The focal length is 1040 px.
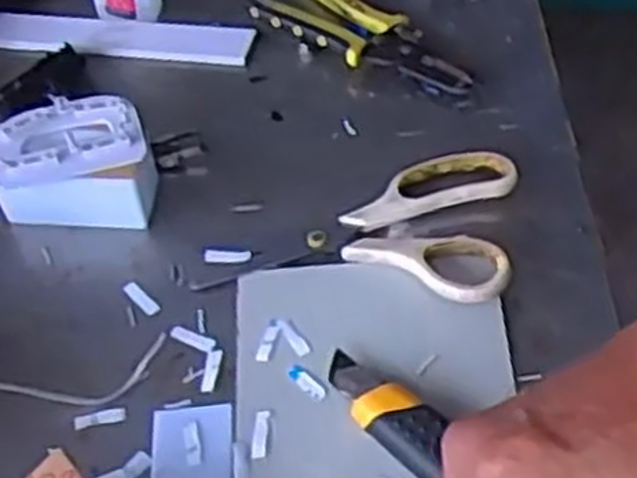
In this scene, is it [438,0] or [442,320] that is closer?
[442,320]

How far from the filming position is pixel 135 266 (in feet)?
1.922

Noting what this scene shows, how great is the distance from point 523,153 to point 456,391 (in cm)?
17.3

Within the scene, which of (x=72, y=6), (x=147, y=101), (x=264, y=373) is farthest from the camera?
(x=72, y=6)

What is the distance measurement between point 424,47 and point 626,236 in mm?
859

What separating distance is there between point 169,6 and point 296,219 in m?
0.217

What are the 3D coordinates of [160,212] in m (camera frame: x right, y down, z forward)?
(-0.091, -0.015, 0.606)

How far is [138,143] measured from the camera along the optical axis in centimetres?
57.9

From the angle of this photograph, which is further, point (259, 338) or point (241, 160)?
point (241, 160)

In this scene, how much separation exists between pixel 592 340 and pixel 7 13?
44.6 cm

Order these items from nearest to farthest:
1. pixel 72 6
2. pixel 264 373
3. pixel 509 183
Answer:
pixel 264 373, pixel 509 183, pixel 72 6

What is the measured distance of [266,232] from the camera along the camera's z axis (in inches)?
23.21

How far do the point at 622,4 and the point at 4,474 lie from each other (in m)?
1.443

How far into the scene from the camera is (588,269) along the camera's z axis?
1.846 ft

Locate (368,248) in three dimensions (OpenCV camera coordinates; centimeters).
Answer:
(2.7, 0.5, 56.2)

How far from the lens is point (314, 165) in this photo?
0.623 meters

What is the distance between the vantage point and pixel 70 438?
0.519m

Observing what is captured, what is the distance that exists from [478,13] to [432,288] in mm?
244

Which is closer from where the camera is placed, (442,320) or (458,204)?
(442,320)

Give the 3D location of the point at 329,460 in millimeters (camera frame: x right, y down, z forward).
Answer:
(5, 105, 493)

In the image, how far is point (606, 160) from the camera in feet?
5.608

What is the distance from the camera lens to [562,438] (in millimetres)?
273

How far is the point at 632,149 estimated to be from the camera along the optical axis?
1711 mm
